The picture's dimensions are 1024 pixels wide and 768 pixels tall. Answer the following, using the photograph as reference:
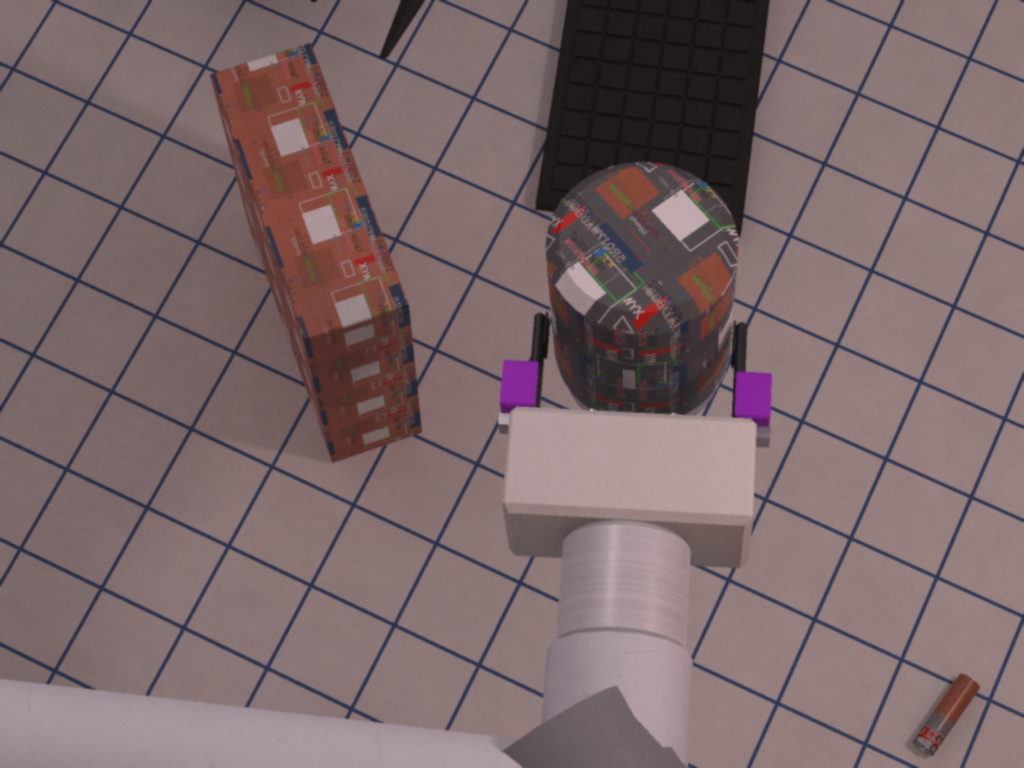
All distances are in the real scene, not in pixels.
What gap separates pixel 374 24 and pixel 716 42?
0.730 ft

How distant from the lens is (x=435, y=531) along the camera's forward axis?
1324mm

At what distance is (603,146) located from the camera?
1394 mm

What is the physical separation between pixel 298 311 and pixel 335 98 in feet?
1.012

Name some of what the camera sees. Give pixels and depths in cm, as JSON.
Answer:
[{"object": "battery", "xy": [946, 714], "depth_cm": 127.2}]

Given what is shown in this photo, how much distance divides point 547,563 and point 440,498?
76 millimetres

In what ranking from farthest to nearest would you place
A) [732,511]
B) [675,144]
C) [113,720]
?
[675,144]
[732,511]
[113,720]

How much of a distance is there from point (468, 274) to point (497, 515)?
0.519ft

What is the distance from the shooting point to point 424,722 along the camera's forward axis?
128.4 centimetres

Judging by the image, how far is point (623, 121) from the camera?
140.3 centimetres

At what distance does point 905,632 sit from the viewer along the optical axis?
4.276 feet

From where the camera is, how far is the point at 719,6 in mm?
1429

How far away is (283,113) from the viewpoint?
3.911 ft

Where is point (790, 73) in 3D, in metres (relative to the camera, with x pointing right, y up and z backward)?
(0.180, 0.201, -1.432)

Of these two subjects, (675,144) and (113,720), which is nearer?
(113,720)

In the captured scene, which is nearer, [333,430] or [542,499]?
[542,499]

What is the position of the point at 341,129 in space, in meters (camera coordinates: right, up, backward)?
(-0.092, 0.137, -1.189)

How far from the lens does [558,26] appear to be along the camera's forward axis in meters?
1.443
